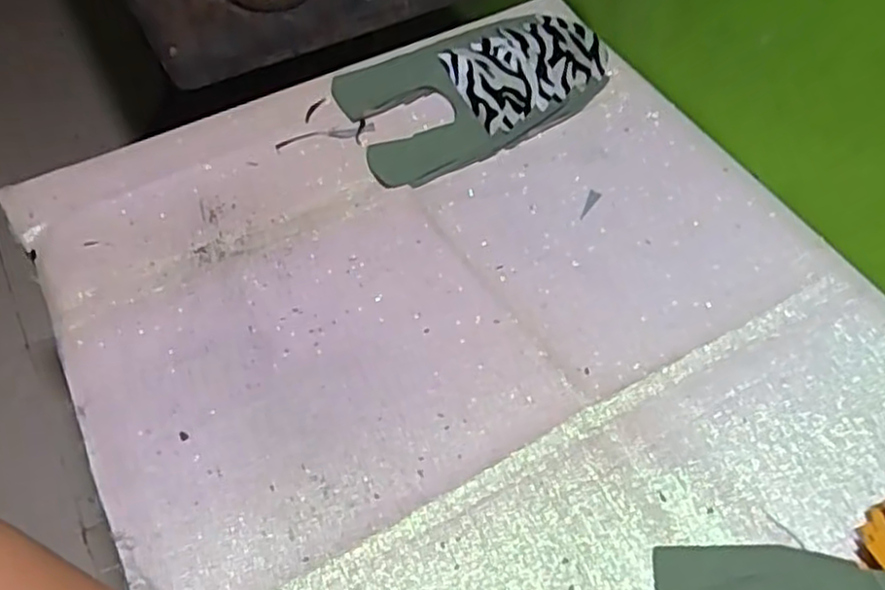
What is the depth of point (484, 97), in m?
0.71
